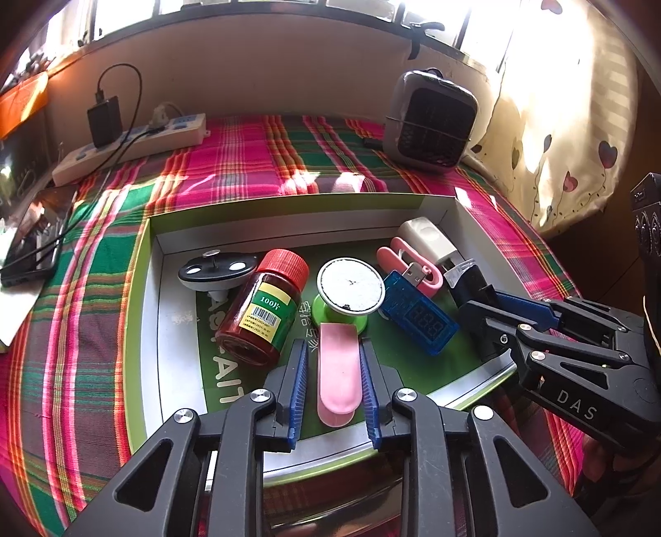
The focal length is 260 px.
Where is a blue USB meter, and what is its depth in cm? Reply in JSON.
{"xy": [417, 314], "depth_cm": 13.8}
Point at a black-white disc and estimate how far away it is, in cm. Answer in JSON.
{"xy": [217, 271], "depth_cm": 12.5}
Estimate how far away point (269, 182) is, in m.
0.222
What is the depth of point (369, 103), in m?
0.387
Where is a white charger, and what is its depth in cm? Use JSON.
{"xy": [428, 242], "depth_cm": 17.3}
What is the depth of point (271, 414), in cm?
7.4
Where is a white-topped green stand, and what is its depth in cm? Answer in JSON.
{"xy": [349, 289], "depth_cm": 12.1}
